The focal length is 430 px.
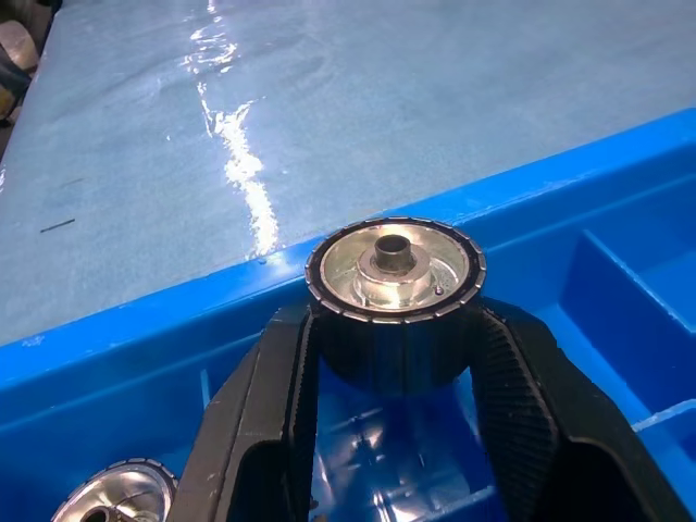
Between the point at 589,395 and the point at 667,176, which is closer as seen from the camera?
the point at 589,395

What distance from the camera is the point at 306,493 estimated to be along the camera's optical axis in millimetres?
74

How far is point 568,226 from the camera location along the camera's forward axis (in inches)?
5.25

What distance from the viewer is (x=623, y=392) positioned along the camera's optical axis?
13.9 cm

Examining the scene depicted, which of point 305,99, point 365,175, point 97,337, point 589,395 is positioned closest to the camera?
point 589,395

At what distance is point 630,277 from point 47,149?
38.8 cm

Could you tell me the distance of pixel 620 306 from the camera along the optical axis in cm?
13.1

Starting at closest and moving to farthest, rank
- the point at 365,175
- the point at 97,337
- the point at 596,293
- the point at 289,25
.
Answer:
the point at 97,337
the point at 596,293
the point at 365,175
the point at 289,25

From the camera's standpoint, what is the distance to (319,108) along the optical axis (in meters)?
0.306

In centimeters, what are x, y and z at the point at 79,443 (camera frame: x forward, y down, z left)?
(12.1, 5.2, 7.4)

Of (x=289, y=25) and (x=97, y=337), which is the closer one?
(x=97, y=337)

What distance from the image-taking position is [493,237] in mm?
128

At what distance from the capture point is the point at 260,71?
35.6cm

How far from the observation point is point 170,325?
10.9 cm

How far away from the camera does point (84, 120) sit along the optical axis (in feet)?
1.156

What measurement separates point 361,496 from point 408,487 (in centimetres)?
1.5

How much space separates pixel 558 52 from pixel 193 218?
278mm

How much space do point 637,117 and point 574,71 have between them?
6.3cm

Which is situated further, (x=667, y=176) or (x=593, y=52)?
(x=593, y=52)

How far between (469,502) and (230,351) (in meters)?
0.070

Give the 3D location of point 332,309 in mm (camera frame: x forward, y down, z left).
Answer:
(84, 9, 2)

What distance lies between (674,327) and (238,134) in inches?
10.48

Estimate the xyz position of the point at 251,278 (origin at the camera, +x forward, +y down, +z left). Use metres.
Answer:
(0.115, 0.005, 0.024)
